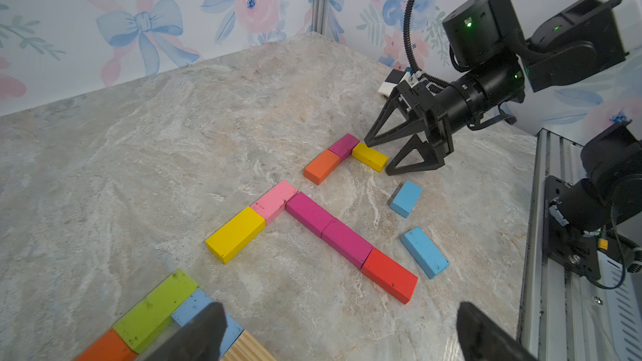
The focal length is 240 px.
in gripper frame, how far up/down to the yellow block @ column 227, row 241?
98 mm down.
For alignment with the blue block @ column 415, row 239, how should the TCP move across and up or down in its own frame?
96 mm right, 127 mm down.
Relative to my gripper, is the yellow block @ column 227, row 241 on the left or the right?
Left.
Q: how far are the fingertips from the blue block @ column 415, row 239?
242 mm.
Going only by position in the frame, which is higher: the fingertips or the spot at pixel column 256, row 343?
The fingertips.
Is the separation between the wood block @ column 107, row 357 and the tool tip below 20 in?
Yes.
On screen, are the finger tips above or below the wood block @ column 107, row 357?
Above.
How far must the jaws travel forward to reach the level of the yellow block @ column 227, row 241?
148 mm.
